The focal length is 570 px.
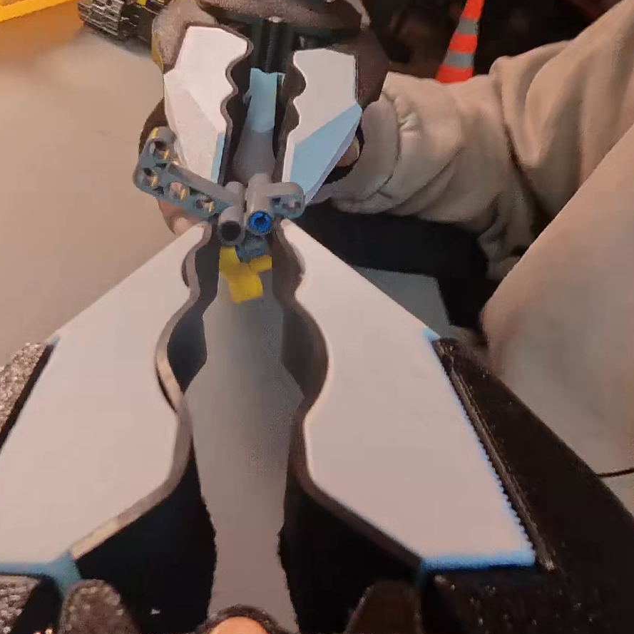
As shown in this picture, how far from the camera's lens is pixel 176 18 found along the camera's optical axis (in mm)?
216

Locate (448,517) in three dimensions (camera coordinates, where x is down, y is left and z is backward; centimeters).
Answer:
(2.4, -1.5, -7.2)

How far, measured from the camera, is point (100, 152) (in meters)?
0.350

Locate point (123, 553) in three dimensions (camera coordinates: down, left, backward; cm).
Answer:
(2.7, 2.3, -6.5)

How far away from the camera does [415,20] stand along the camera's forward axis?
162.04 inches

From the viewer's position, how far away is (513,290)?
32.7 centimetres

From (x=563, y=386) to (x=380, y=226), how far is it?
0.539ft

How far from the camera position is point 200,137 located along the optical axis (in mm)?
166

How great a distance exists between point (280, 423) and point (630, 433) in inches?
5.52

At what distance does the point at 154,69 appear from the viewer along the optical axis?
1.550 feet

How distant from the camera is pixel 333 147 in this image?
0.183 metres

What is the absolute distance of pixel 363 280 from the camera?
4.49 inches

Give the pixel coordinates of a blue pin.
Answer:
(260, 220)

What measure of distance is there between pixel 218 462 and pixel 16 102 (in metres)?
0.277
